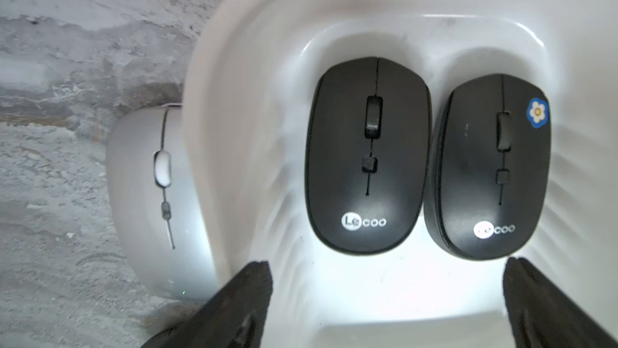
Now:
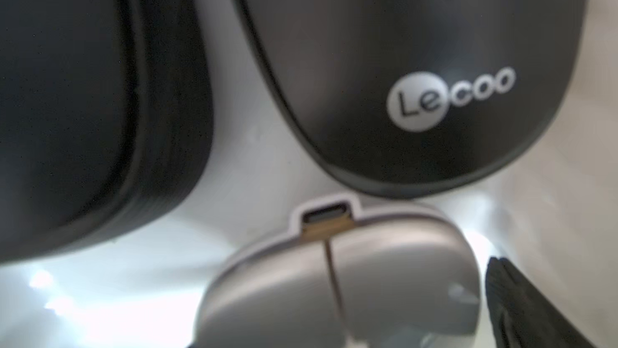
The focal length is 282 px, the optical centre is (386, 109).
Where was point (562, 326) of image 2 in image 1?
on the gripper
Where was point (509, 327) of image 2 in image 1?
on the gripper
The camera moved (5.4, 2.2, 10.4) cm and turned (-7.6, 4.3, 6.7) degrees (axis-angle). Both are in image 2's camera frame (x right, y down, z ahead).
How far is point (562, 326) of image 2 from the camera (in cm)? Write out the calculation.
Match in image 1: it moves with the camera, so can't triangulate
Depth ≈ 6.4 cm
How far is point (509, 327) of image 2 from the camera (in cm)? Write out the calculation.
Match in image 1: it moves with the camera, so can't triangulate
Depth ≈ 8.2 cm
